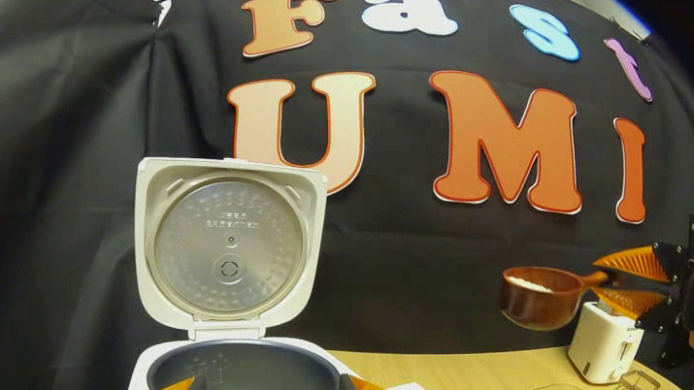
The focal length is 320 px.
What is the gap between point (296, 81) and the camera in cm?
66.8

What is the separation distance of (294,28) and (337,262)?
26.45 inches

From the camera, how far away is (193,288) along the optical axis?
340mm

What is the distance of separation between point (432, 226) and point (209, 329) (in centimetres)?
46.0

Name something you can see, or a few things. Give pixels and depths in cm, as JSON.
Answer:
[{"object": "dark inner pot", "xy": [243, 371], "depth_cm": 34.1}]

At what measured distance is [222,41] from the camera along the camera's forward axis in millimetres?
743

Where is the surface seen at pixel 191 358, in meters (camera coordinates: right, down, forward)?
(-0.183, 0.226, 0.294)

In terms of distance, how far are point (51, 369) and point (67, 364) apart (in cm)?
4.3

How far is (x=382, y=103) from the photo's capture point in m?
0.625

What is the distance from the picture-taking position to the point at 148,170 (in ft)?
0.975

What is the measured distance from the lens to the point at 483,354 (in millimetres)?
624

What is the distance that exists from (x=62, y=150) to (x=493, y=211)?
36.83 inches

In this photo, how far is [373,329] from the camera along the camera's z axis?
0.628 metres

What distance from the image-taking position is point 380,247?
61.6cm

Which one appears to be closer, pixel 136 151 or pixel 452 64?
pixel 452 64

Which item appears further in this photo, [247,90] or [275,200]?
[247,90]

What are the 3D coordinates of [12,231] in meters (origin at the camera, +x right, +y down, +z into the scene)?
(-0.627, 0.038, 0.329)

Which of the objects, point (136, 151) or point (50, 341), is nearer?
point (50, 341)
